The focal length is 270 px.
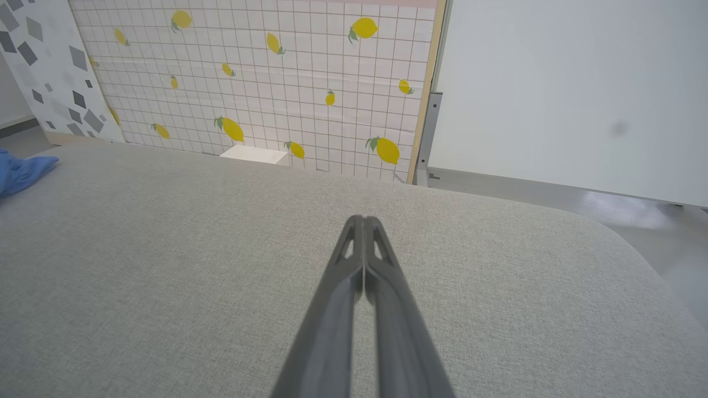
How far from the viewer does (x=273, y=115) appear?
38.53 inches

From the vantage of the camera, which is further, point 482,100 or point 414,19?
point 482,100

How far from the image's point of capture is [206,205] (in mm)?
369

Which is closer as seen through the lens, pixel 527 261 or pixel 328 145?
pixel 527 261

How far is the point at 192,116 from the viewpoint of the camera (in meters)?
1.061

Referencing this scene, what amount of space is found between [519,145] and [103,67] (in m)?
1.628

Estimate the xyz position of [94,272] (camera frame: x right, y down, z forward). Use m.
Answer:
(-0.265, 0.076, 0.271)

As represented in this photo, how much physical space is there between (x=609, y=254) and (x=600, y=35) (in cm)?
83.3

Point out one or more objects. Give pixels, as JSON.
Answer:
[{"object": "garment", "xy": [22, 171]}]

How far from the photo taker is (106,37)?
3.128 feet

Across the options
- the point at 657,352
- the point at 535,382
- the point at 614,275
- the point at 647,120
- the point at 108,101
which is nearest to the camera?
the point at 535,382

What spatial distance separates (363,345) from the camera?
0.224 metres

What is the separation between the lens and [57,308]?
23.8 cm

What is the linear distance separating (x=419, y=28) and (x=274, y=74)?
1.539 feet

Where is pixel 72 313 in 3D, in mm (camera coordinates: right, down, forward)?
(-255, 105, 236)

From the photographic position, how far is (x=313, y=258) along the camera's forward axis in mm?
300

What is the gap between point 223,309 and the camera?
0.810ft

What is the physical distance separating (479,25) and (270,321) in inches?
39.60
